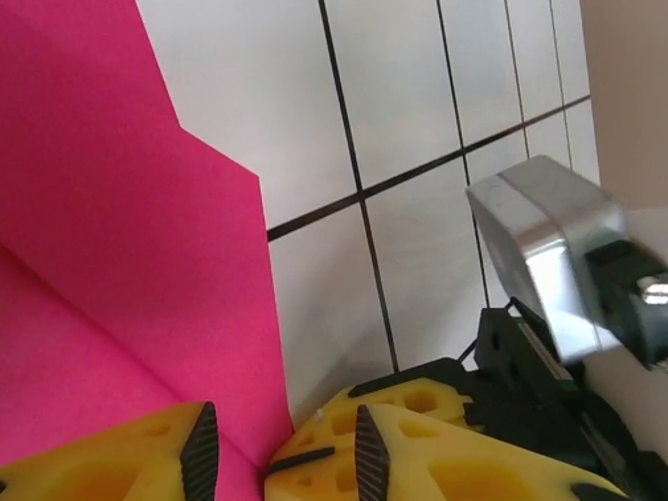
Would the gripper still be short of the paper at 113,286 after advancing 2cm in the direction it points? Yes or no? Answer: Yes.
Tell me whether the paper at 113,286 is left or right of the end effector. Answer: left
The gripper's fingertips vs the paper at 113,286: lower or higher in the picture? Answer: Lower.
